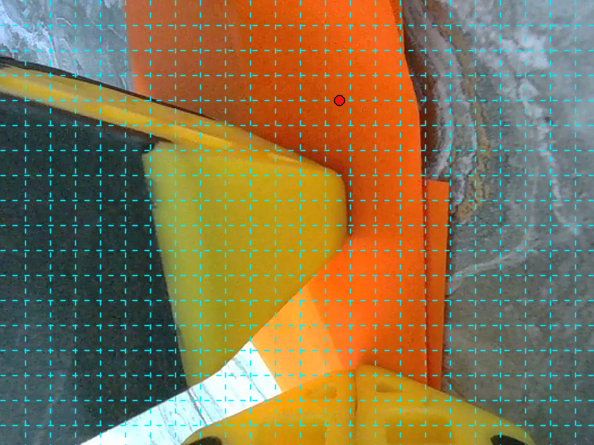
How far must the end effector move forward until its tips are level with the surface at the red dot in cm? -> 1.3 centimetres
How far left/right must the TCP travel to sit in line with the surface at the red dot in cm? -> 0.3 centimetres left
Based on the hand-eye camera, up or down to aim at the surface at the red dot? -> up
